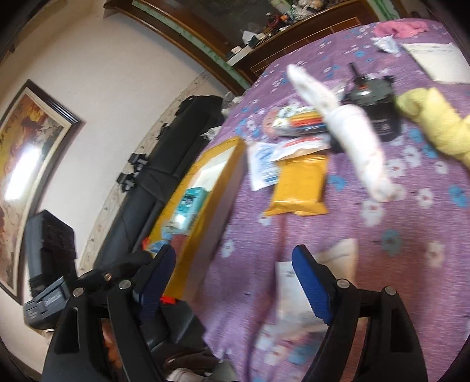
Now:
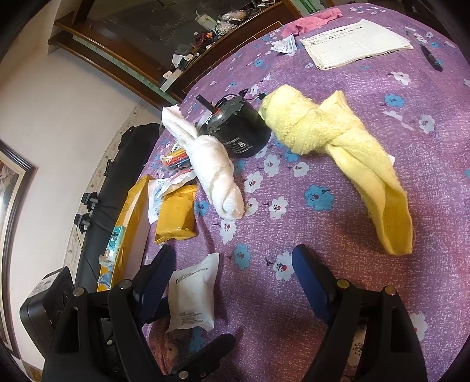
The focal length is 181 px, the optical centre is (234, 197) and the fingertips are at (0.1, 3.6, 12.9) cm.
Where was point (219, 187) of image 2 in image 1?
[377, 164]
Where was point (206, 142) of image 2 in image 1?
[360, 113]
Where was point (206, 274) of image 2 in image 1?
[350, 260]
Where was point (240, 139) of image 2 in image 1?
[387, 121]
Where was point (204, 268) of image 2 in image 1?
[345, 254]
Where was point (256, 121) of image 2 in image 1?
[394, 109]
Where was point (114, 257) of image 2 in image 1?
[186, 224]
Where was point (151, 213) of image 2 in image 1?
[256, 178]
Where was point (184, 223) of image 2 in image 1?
[318, 195]
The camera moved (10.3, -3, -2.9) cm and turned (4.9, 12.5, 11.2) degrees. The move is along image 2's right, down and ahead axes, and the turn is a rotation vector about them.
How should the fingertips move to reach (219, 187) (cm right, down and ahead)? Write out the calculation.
In image 1: (377, 164)
Lens distortion: too large to triangulate
Depth ≈ 17.4 cm
Right of the camera = (x − centre x) × depth / focal length = (219 − 234) × 17.4 / 181 = -1.4 cm
Down from the camera = (y − centre y) × depth / focal length = (187 − 197) × 17.4 / 181 = -1.0 cm
From the fingertips = (right, down, depth) − fingertips = (-1.4, -1.0, 17.4) − (0.1, 3.6, 12.9) = (-1.5, -4.6, 4.5) cm
Is that point where the fingertips would close? no
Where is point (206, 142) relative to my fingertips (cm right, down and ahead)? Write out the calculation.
In image 1: (360, 113)
Lens distortion: too large to triangulate
Depth ≈ 19.0 cm
Right of the camera ≈ -3.0 cm
Down from the camera ≈ -6.0 cm
From the fingertips = (right, down, depth) − fingertips = (-3.0, -6.0, 19.0) − (0.1, 3.6, 12.9) = (-3.1, -9.6, 6.1) cm
Is that point where the fingertips would close? no
